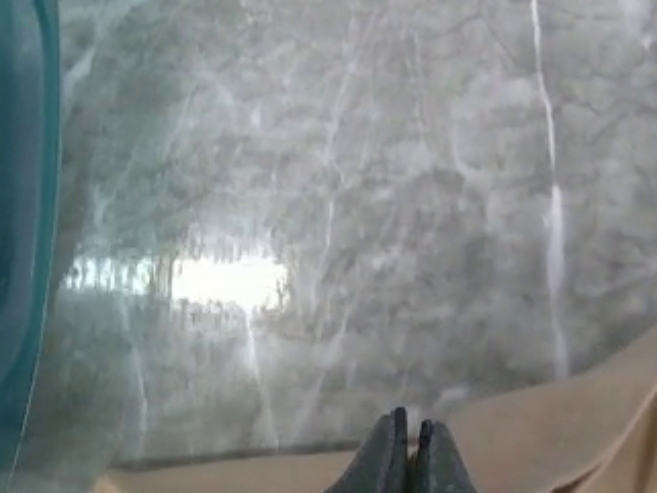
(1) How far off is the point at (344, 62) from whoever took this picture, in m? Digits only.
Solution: 0.239
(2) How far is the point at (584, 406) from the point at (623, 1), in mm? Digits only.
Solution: 123
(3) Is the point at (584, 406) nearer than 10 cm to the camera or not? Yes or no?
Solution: No
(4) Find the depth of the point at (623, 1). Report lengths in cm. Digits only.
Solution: 24.0
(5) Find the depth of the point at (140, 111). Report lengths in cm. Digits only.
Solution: 23.8
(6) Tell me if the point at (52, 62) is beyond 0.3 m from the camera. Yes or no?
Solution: No
